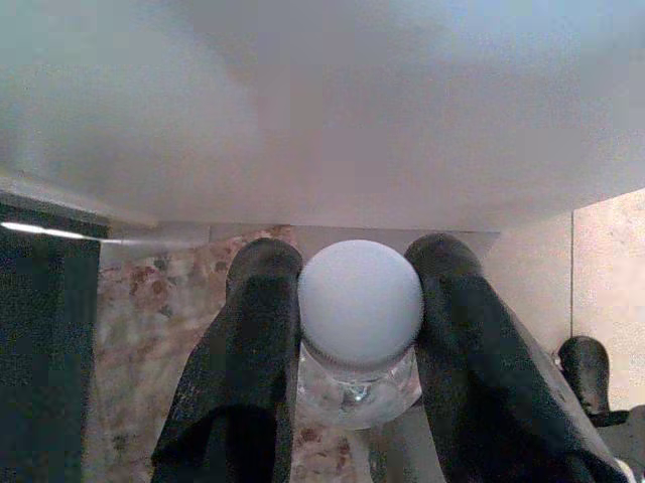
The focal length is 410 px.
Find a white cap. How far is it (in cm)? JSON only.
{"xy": [359, 289], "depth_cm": 8.2}
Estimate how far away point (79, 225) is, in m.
0.613
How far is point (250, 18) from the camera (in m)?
0.114
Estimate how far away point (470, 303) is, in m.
0.069
